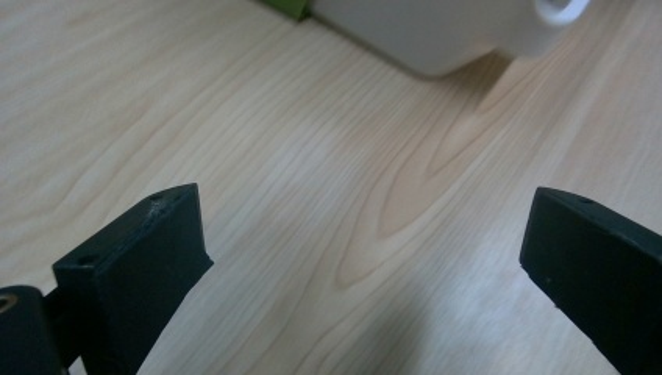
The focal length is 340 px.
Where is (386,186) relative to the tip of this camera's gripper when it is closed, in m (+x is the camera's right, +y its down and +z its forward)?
(0.016, -0.008, 0.043)

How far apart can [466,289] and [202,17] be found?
213 millimetres

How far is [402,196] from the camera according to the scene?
0.155m

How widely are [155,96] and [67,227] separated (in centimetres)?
7.7

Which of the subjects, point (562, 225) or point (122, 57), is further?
point (122, 57)

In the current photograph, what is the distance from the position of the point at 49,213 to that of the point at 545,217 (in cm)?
18.6

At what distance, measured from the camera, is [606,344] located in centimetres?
6.6

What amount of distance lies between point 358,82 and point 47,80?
169 millimetres

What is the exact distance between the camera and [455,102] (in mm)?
183

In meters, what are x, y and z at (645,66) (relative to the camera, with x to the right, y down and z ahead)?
(0.187, -0.072, 0.200)

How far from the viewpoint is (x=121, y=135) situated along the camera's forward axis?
16.7 cm

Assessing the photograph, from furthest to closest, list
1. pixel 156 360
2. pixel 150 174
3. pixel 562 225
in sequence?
pixel 150 174 > pixel 156 360 > pixel 562 225

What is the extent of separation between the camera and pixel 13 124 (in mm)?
168

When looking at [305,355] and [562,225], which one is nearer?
[562,225]

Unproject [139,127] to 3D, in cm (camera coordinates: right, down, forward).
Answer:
(-9.6, -3.0, 16.9)

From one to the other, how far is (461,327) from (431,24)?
0.134 metres

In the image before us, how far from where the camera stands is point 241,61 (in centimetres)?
19.3

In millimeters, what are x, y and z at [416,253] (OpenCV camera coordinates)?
(36, 28, 142)

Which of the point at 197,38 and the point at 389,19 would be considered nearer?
the point at 389,19

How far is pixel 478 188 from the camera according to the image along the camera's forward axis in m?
0.158

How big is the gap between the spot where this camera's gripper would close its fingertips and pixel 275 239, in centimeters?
4.7

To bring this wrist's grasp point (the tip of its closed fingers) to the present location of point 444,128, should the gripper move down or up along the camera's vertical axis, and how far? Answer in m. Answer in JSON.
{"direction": "up", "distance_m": 0.038}

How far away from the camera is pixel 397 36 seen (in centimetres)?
17.6

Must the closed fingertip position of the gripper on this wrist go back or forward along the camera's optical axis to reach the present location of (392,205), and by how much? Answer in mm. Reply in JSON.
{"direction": "forward", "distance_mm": 39}

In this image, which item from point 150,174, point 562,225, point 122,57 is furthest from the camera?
point 122,57

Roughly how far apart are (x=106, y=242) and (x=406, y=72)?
173 mm

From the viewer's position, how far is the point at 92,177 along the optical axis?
6.10 inches
